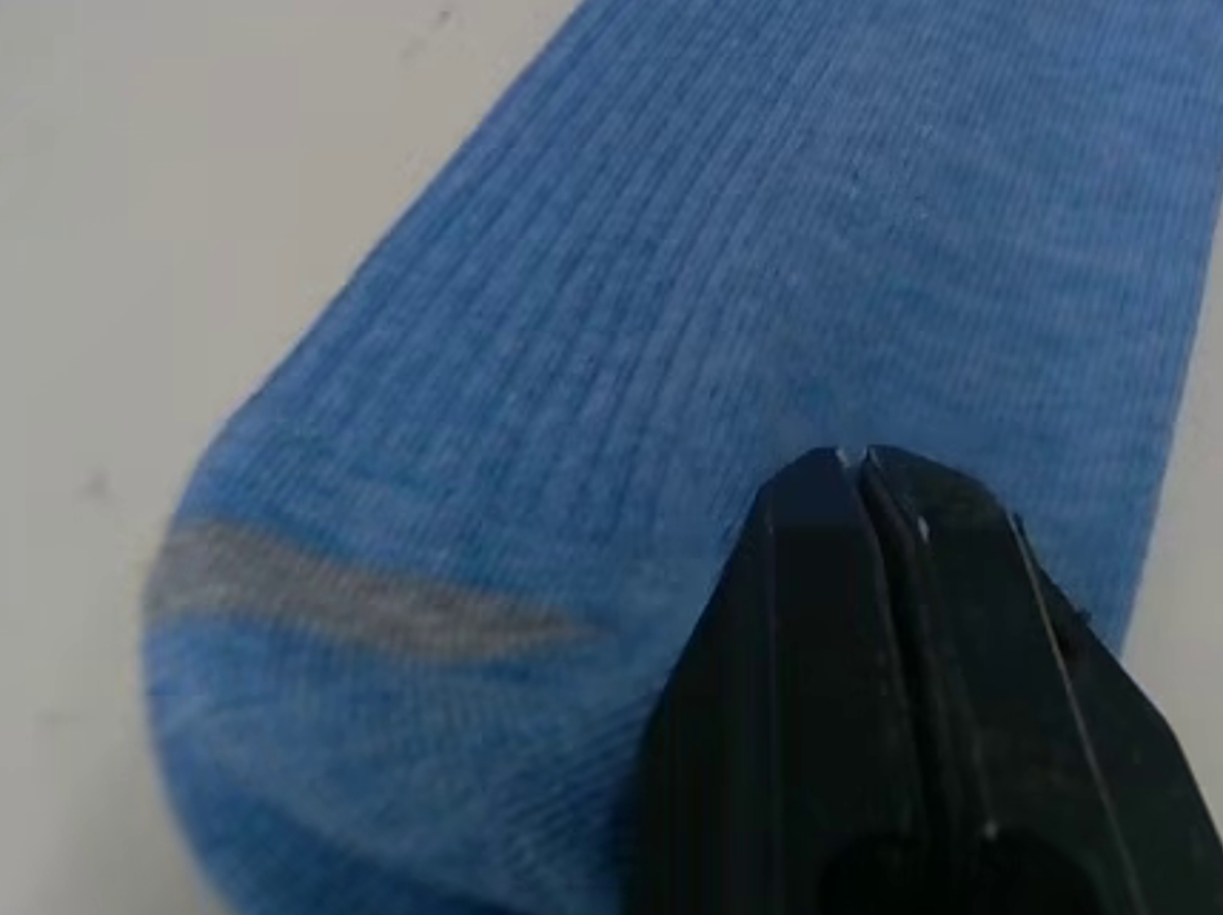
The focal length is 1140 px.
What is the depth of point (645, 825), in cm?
6.1
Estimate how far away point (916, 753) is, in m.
0.06
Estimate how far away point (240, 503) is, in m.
0.09
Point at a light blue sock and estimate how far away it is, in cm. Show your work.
Pixel: (859, 169)
Opposite edges: (491, 114), (1138, 562)
Size in pixels = √((1138 − 491)² + (562 − 114)²) = 787 px
Real size ≈ 7.9 cm
Depth = focal length × real size ÷ size in pixels = 1140 × 7.9 ÷ 787 = 11.4 cm
